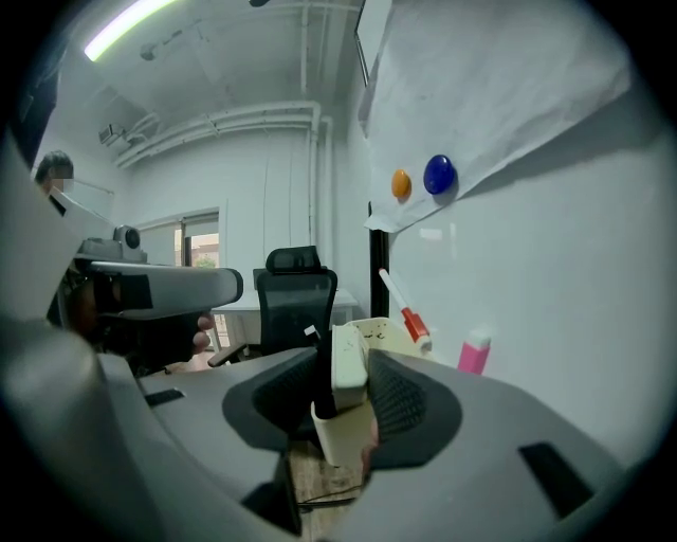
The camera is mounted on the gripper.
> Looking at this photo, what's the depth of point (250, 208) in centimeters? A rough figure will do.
166 centimetres
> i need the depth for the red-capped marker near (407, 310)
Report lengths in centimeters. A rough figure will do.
15 centimetres
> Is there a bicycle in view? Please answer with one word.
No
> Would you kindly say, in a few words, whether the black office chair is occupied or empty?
It is empty
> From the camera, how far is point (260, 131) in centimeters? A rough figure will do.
157 centimetres
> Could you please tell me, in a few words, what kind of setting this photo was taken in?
An indoor office or workspace
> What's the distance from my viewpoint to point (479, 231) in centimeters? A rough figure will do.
8 centimetres
